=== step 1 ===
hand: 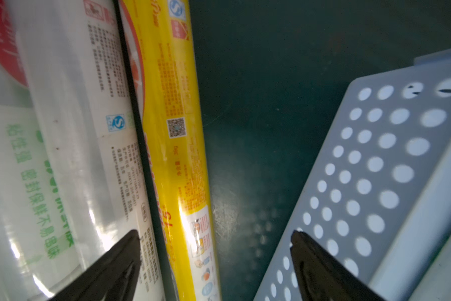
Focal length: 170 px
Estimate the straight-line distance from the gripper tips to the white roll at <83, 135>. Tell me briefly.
About 9.1 centimetres from the white roll at <83, 135>.
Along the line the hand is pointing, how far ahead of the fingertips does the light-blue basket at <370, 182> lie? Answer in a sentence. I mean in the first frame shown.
That'd be 2.4 centimetres.
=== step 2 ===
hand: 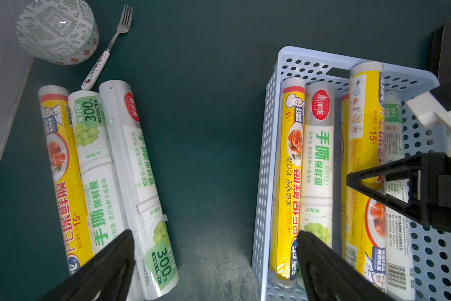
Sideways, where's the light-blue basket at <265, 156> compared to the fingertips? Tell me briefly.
Roughly 7.5 centimetres right.
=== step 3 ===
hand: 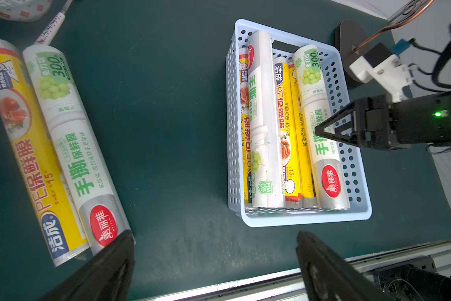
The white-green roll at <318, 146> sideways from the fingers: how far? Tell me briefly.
About 18.2 centimetres right, I think.
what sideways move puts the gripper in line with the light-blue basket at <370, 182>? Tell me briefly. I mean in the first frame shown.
Best guess: 9.7 centimetres right.
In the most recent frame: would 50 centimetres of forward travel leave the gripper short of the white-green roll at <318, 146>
No.
